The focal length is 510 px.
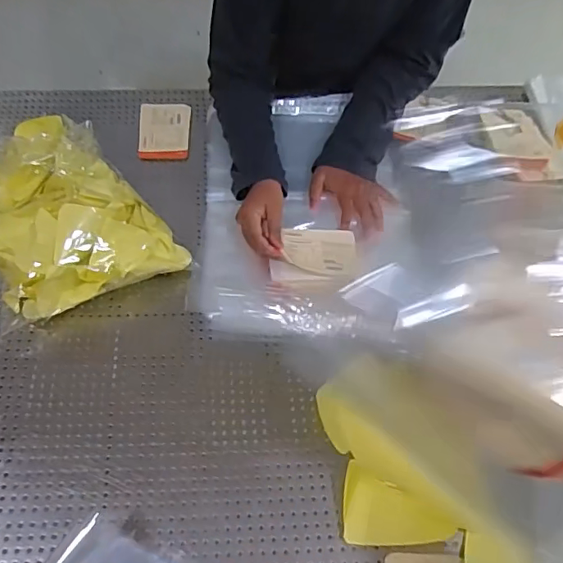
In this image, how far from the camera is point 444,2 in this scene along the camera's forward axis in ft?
2.735

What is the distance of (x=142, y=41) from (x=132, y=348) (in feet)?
3.737

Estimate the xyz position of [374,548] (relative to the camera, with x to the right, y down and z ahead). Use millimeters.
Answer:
(105, 304, 558)

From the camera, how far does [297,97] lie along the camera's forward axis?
961mm

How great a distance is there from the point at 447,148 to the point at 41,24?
1.164m

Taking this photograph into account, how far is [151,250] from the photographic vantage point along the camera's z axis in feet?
2.334

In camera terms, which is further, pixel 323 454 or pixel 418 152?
pixel 418 152

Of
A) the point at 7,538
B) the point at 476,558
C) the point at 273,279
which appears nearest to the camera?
the point at 7,538

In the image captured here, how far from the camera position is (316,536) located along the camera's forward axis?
559mm

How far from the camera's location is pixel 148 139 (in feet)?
2.985

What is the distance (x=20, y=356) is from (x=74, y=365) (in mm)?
74

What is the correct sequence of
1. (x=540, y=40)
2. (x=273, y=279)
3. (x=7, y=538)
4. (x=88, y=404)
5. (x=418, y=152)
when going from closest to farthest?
(x=7, y=538), (x=88, y=404), (x=273, y=279), (x=418, y=152), (x=540, y=40)

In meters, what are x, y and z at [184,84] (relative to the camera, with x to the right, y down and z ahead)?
(-0.302, -0.594, 1.609)

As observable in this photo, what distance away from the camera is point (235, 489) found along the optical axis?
582 mm

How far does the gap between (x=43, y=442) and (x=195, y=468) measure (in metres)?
0.190

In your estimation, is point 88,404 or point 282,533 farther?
point 88,404

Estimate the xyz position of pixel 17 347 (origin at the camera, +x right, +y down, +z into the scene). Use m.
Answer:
(-0.359, 0.089, 0.649)

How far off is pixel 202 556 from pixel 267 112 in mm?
712

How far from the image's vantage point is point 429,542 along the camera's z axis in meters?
0.558

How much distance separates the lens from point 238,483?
23.15 inches

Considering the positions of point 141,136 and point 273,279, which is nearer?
point 273,279

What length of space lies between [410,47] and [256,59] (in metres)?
0.244

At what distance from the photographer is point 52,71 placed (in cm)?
152.3
